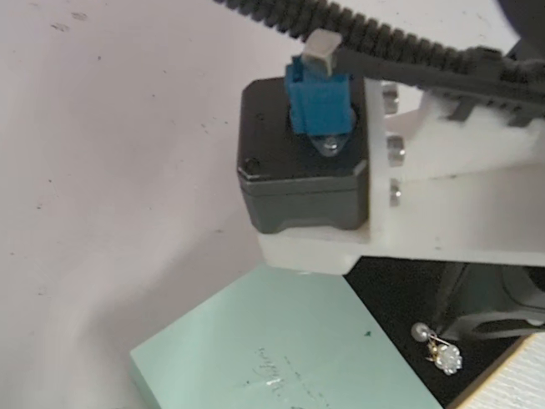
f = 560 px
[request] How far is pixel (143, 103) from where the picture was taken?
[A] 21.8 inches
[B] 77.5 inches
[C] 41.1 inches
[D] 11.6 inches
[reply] D
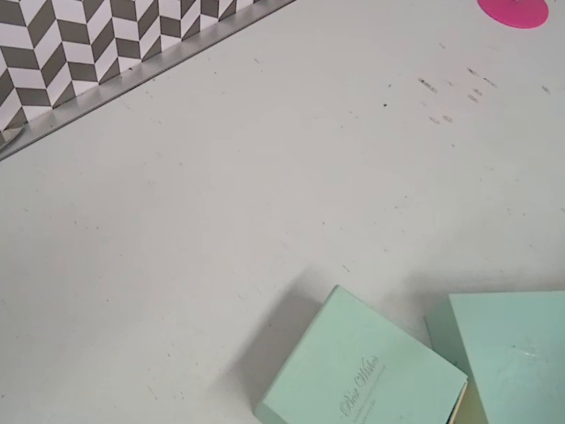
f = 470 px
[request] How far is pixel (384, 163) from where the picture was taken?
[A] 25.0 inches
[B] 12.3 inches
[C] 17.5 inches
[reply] C
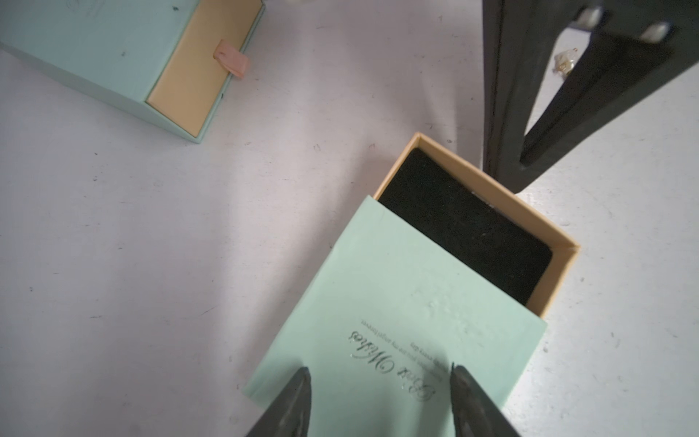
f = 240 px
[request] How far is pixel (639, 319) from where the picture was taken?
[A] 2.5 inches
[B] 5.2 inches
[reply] B
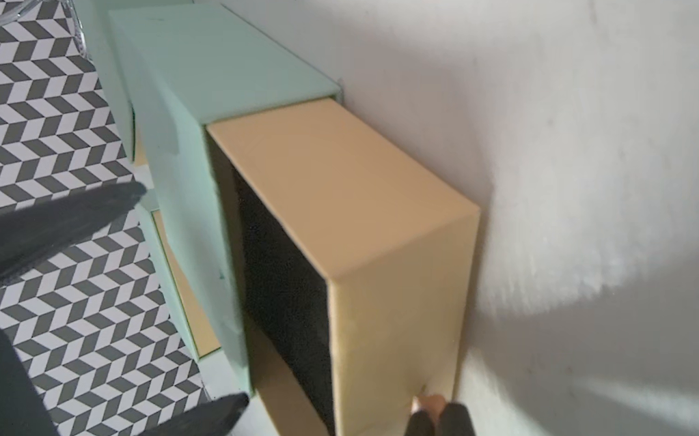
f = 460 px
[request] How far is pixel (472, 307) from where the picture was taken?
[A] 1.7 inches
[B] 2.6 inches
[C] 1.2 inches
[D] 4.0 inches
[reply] D
